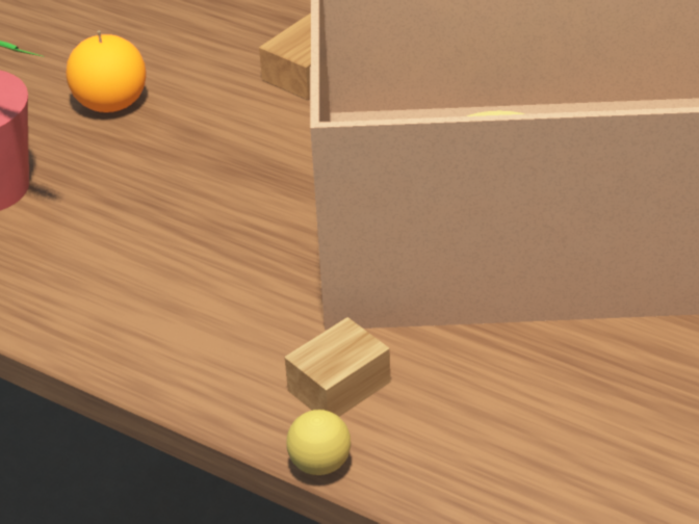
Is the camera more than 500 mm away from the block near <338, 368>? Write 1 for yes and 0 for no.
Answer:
1
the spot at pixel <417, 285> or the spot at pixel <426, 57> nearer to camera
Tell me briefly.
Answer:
The spot at pixel <417, 285> is nearer.
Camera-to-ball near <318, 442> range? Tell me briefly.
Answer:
The ball near <318, 442> sits about 907 mm away.
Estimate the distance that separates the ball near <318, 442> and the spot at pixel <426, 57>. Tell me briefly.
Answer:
About 400 mm apart.
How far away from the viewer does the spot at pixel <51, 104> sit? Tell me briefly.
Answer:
Its depth is about 1254 mm.
